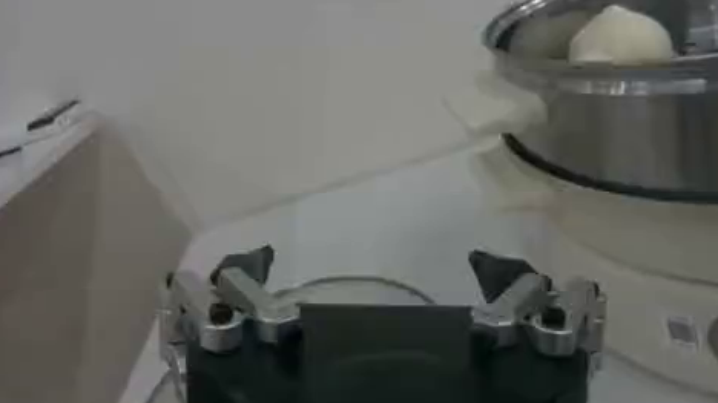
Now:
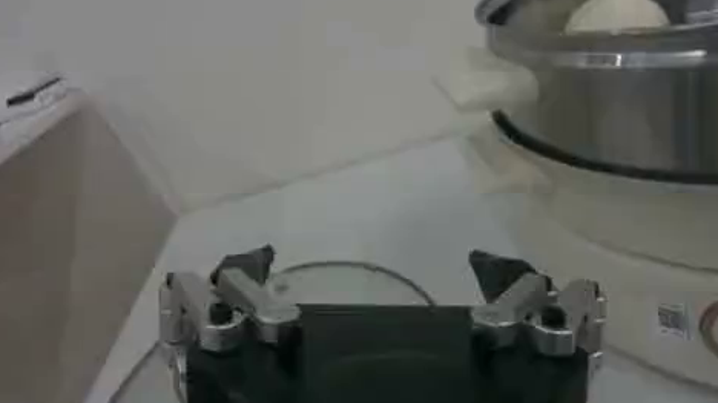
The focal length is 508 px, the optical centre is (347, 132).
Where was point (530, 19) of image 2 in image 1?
[534, 37]
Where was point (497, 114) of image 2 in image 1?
[507, 135]
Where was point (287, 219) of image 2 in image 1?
[301, 234]
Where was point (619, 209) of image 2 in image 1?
[627, 226]
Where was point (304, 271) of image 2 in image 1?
[319, 286]
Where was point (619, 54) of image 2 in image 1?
[622, 81]
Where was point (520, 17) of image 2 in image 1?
[525, 36]
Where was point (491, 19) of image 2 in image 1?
[497, 42]
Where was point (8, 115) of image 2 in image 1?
[29, 139]
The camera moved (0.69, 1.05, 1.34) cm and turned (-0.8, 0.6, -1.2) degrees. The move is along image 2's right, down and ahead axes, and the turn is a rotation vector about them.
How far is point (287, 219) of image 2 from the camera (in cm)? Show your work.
Match in image 1: (301, 234)
Lens distortion: small
Without the rotation = (301, 234) rotated by (0.8, -0.6, 1.2) degrees = (294, 226)
Disparity in x = 294 − 287 = 7 px, too small to triangulate
Depth ≈ 62.9 cm
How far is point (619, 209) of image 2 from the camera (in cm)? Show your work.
Match in image 1: (627, 226)
Lens distortion: small
Without the rotation = (627, 226) rotated by (0.8, -0.6, 1.2) degrees = (617, 224)
Disparity in y = 224 − 209 = 15 px
Pixels from centre = 224 − 132 = 92 px
Depth = (focal length × move down − pixels from centre × move ahead) / disparity = (508 × 1.05 − 92 × 1.34) / 15 = (533.4 − 123.28) / 15 = 410.12 / 15 = 27.3 cm
